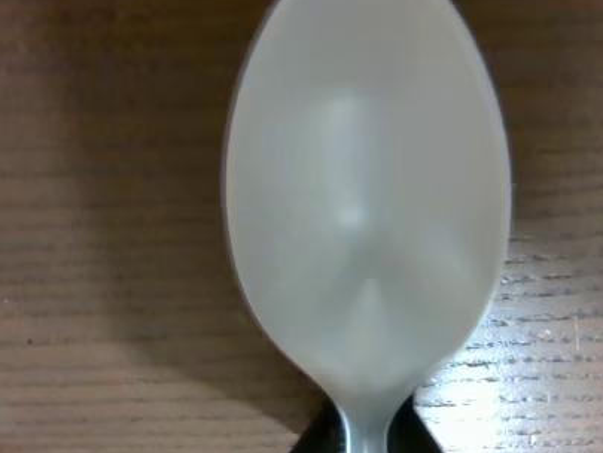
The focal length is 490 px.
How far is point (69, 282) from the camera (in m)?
0.08
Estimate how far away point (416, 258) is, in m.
0.07
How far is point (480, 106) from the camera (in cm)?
6.2
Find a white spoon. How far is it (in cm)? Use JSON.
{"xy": [368, 158], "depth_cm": 6.3}
